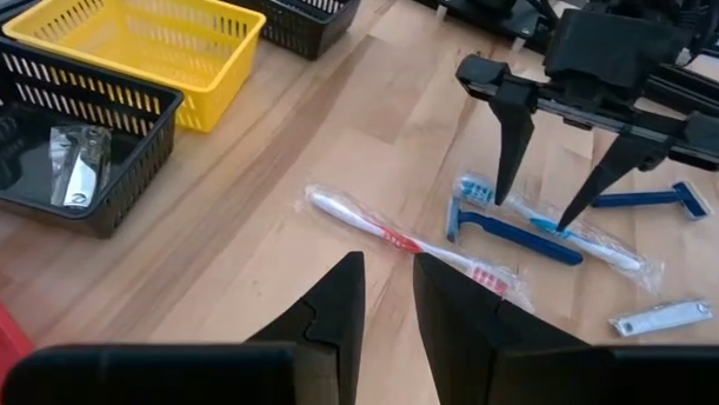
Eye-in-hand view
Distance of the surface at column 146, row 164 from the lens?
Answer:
about 24.9 centimetres
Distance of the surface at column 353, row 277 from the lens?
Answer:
about 8.7 centimetres
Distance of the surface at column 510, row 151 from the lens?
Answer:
about 28.5 centimetres
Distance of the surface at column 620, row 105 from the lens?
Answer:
about 24.5 centimetres
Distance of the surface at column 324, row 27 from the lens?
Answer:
about 35.5 centimetres
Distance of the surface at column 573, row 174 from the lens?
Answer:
about 37.1 centimetres
